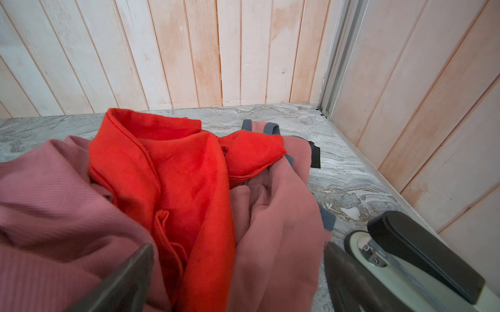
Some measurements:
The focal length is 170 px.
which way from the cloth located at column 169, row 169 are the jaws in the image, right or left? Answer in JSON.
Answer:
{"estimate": "right"}
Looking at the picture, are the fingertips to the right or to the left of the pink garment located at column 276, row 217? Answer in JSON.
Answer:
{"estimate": "left"}
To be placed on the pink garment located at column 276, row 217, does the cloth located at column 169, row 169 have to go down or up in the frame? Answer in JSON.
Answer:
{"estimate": "down"}
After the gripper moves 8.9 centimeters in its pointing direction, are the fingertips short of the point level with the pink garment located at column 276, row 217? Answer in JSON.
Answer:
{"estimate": false}
